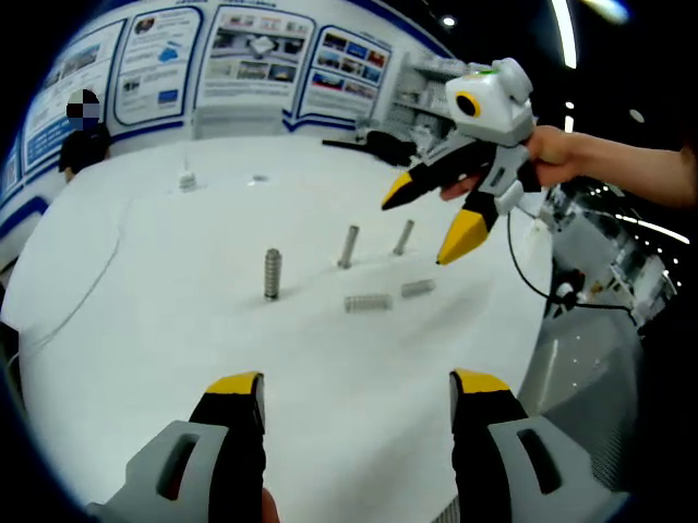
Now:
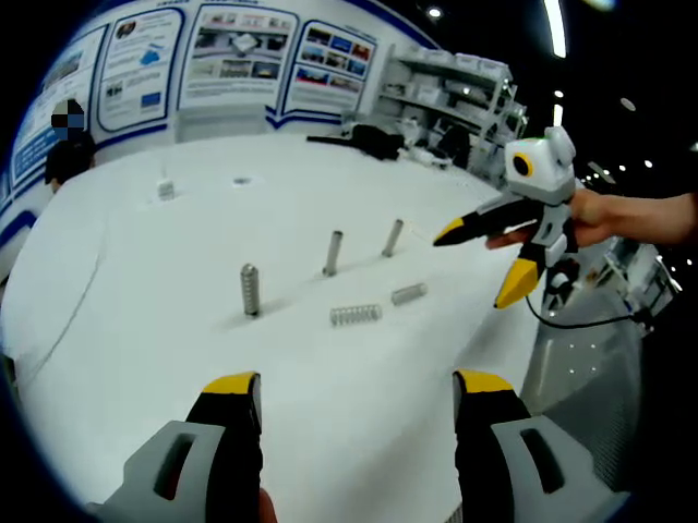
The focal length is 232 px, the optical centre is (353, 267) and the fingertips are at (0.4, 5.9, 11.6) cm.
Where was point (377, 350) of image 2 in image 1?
[387, 338]
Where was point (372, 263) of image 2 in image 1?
[384, 259]
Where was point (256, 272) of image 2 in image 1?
[280, 257]
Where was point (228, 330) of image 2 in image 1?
[246, 313]
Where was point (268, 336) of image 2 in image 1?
[285, 320]
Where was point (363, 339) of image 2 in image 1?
[374, 328]
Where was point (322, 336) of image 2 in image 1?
[336, 322]
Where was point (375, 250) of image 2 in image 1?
[387, 247]
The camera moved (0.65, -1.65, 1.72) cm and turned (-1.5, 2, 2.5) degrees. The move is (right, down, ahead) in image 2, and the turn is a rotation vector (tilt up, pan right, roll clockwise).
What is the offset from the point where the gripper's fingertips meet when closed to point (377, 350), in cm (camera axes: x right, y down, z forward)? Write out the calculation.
Same point in image 1: (387, 338)
Lens distortion: too large to triangulate
Depth by eye ≈ 21.1 cm
Right of the camera ≈ 2.3 cm
Down from the camera ≈ 8.0 cm
From the fingertips = (right, down, depth) - fingertips = (2.3, 8.0, 21.1) - (0.4, 5.9, 11.6) = (1.9, 2.1, 9.5) cm
Is that point where the fingertips would close? no
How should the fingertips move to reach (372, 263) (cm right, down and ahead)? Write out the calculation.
Same point in image 1: (384, 259)
Lens distortion: small
With the camera's turn undone = (384, 259) rotated by (1.5, -2, -2.5) degrees = (375, 252)
Shift in y = 252 - 263 = -11 px
Pixels from centre = 252 - 267 = -15 px
Depth = (focal length * move down - pixels from centre * move ahead) / shift = (232 * (-1.65) - (-15) * 1.72) / (-11) = (-382.8 - (-25.8)) / (-11) = -357 / (-11) = 32.5 cm
Right of the camera = (x - centre x) * depth / focal length = (372 - 353) * 32.5 / 232 = 2.7 cm
Down from the camera = (y - centre y) * depth / focal length = (263 - 267) * 32.5 / 232 = -0.6 cm
From the fingertips = (right, down, depth) - fingertips = (2.7, -0.6, 32.5) - (0.4, 5.9, 11.6) = (2.3, -6.5, 20.9) cm
Is that point where the fingertips would close? no
